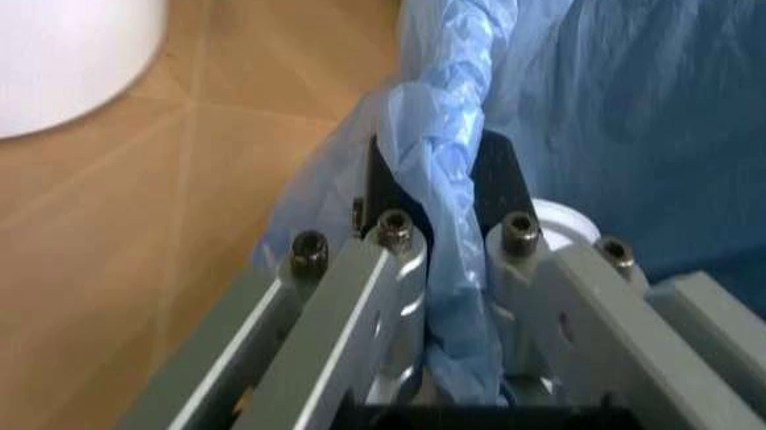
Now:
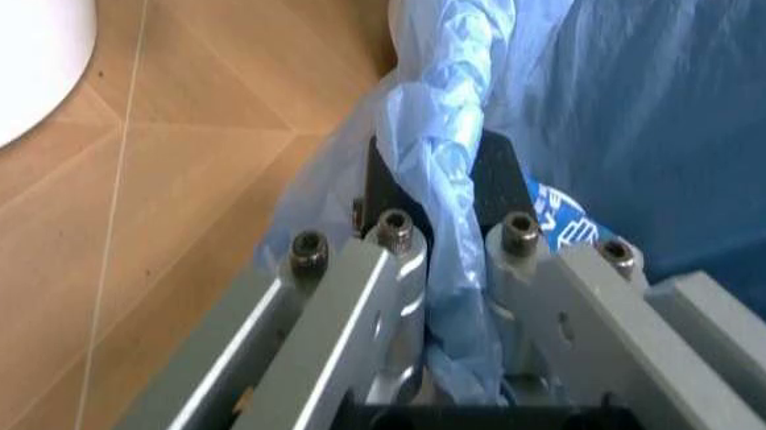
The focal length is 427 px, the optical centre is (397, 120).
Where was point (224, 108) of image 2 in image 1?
[280, 96]
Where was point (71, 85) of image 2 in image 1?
[145, 62]
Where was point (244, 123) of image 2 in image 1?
[298, 111]
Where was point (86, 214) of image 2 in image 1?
[158, 182]
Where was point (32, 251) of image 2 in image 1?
[113, 210]
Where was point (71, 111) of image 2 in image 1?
[145, 88]
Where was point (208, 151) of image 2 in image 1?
[266, 134]
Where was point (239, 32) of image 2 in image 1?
[292, 27]
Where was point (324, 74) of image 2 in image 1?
[371, 72]
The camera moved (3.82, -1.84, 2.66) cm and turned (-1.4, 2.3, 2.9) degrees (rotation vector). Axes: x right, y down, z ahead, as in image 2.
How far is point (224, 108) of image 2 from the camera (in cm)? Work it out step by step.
Match in image 1: (280, 96)
Lens distortion: small
With the camera's turn undone = (280, 96) rotated by (1.4, -2.3, -2.9) degrees = (260, 92)
Shift in x = 260 − 224 = 36 px
Pixels from centre = 260 − 397 = -137 px
Depth = (focal length × move right − pixels from centre × move ahead) / shift = (427 × 3.82 − (-137) × 2.66) / 36 = (1631.14 − (-364.42)) / 36 = 1995.56 / 36 = 55.4 cm
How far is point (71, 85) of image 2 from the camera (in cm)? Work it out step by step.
Match in image 1: (145, 62)
Lens distortion: small, but non-square pixels can throw off triangulation
Depth ≈ 48.6 cm
